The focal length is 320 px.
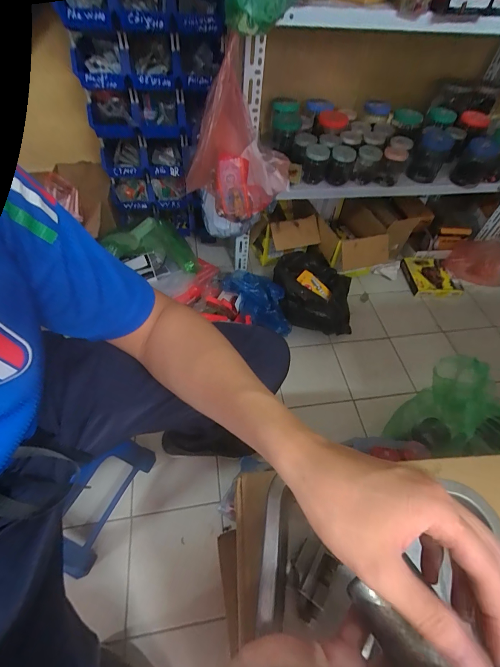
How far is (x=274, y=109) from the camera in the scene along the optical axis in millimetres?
975

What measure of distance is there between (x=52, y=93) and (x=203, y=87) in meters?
0.479

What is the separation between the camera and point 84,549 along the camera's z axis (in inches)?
25.60

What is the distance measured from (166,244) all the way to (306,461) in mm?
920

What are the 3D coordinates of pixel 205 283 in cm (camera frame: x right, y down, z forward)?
(-14.1, -15.9, 101.0)

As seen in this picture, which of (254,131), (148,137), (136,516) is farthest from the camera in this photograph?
(148,137)

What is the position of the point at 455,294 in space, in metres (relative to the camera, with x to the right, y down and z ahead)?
(0.718, -0.135, 1.105)

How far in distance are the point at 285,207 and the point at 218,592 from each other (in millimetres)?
1153

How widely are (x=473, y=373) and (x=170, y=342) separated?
2.031 feet

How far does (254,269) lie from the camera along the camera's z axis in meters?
1.206

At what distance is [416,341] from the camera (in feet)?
3.310

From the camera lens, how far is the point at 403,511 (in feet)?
0.595

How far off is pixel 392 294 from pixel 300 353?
0.442m

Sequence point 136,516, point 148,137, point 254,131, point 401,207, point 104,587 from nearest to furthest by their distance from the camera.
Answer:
point 104,587 → point 136,516 → point 254,131 → point 148,137 → point 401,207

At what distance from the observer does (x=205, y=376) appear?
286 mm

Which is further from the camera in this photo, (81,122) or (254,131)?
(81,122)

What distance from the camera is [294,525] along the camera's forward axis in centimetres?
31.2

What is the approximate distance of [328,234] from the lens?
1.023m

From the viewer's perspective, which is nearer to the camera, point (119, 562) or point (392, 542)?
point (392, 542)

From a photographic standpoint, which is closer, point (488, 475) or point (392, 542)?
point (392, 542)

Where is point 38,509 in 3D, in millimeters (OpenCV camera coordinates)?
(-239, 198, 356)

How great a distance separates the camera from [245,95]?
0.701m

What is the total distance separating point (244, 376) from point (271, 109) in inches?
37.98
